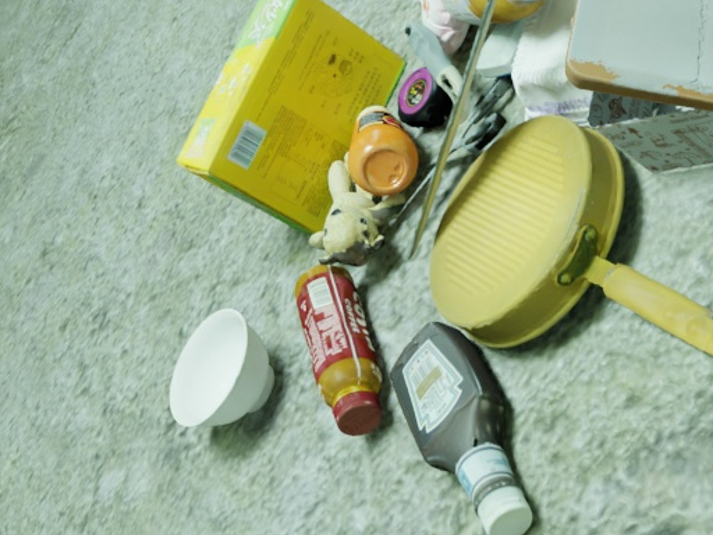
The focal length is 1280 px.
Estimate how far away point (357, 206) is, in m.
1.195
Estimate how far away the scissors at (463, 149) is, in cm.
117.0
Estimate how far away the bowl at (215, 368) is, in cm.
123.9
